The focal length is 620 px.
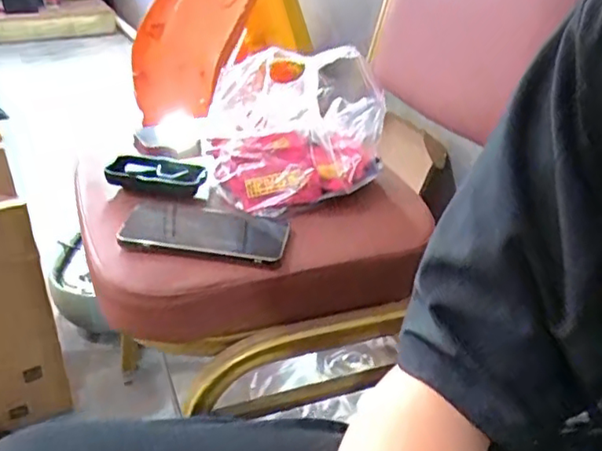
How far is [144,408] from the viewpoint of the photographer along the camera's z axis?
3.682ft

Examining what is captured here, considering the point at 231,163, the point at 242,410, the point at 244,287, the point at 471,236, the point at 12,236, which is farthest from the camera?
the point at 12,236

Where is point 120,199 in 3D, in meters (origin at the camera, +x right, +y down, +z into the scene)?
(-0.203, -0.030, 0.693)

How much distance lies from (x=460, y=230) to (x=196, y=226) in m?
0.347

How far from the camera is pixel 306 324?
618mm

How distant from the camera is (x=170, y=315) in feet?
1.875

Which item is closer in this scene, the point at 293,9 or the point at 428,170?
the point at 428,170

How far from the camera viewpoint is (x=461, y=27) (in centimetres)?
76.7

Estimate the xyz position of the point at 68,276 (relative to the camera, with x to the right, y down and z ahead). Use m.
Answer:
(-0.462, 0.102, 1.223)

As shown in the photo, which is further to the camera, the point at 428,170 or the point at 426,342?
the point at 428,170

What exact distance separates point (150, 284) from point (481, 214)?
33.7 centimetres

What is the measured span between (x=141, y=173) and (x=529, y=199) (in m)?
0.470

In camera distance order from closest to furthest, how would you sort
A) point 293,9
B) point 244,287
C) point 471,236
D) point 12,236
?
1. point 471,236
2. point 244,287
3. point 12,236
4. point 293,9

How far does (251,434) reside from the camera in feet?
1.313

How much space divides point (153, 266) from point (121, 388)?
0.624m

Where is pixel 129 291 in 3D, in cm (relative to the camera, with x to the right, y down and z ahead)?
(-15.8, 6.1, 56.5)

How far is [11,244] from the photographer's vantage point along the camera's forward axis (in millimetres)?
830

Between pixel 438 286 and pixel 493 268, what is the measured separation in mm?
38

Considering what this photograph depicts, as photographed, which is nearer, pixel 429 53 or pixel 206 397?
pixel 206 397

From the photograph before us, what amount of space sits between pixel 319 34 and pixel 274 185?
93.9 centimetres

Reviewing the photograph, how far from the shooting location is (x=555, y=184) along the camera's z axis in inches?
12.18

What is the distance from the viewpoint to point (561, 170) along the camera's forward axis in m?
0.307

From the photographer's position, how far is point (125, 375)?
1.112m
